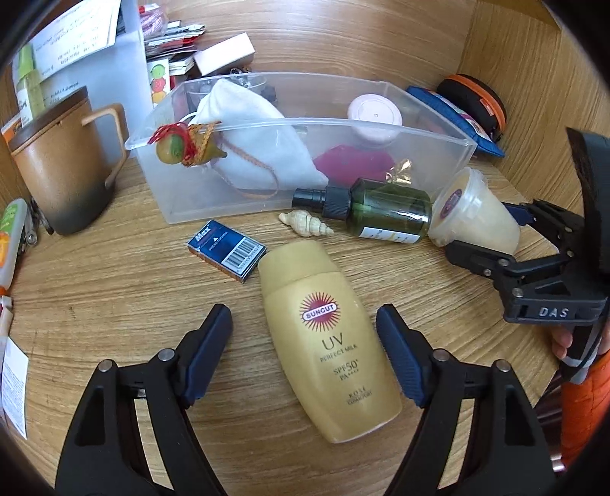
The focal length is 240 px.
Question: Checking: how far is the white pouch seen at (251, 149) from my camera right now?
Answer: approx. 12.8 centimeters

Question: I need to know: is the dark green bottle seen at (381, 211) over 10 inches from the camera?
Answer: no

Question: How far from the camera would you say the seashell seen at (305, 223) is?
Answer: approx. 15.4 centimeters

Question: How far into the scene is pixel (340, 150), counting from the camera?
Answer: approx. 14.2 centimeters

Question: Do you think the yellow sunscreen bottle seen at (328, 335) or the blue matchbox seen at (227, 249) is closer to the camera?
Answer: the yellow sunscreen bottle

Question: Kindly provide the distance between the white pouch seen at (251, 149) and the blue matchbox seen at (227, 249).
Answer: approx. 6.3 centimeters

